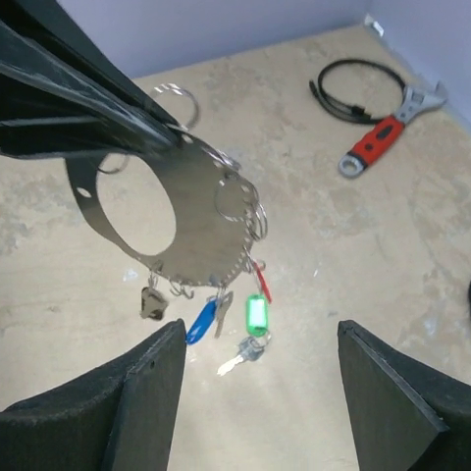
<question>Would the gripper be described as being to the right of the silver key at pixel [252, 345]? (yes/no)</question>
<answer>Yes.</answer>
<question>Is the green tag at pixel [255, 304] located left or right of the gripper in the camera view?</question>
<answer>left</answer>
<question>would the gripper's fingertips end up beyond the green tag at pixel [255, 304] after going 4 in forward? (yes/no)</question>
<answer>No.</answer>
